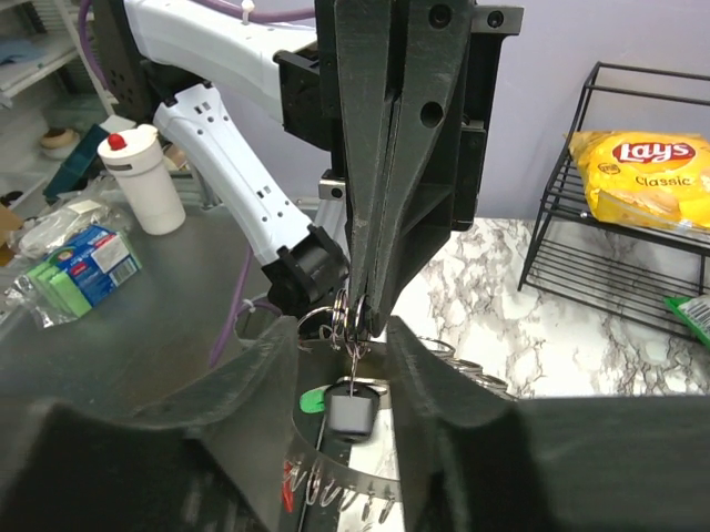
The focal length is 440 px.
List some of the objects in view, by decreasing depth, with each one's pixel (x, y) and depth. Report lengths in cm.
white plastic bottle: [134, 156]; 64.4 cm
blue green sponge package: [73, 278]; 60.0 cm
black wire rack: [628, 290]; 59.2 cm
yellow chip bag: [637, 178]; 48.5 cm

